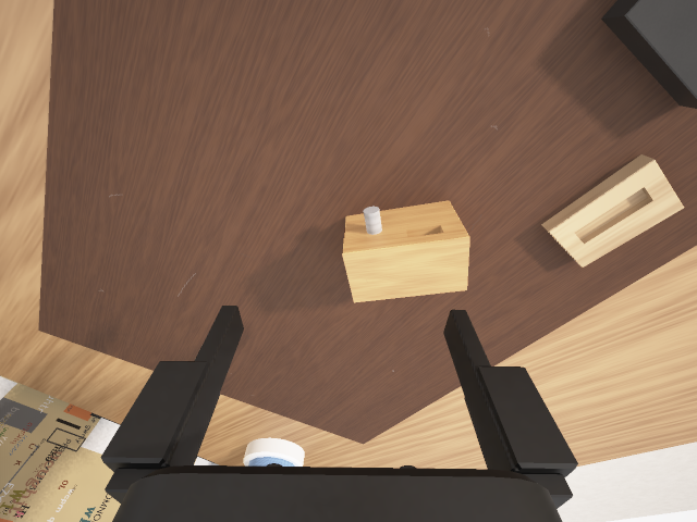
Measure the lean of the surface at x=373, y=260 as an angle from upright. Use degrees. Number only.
90
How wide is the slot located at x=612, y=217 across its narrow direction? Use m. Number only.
0.014
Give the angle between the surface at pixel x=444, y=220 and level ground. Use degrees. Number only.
90
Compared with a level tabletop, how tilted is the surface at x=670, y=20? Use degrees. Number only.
0
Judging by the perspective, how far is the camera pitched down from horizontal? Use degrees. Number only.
54
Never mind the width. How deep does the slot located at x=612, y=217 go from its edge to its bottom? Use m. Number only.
0.005
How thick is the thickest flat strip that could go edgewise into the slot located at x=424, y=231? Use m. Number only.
0.009
